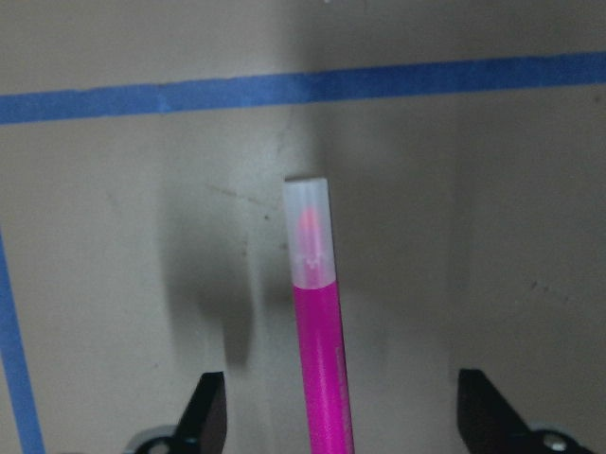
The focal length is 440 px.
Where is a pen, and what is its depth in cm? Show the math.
Location: (319, 359)
Edge pixels: (295, 318), (340, 314)
Span in pixels = √((340 − 295)² + (318 − 314)²) = 45 px
True span ≈ 1.6 cm
Depth = focal length × true span / span in pixels = 440 × 1.6 / 45 = 15.6 cm
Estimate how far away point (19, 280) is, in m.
0.163
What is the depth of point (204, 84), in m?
0.146
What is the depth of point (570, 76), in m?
0.141
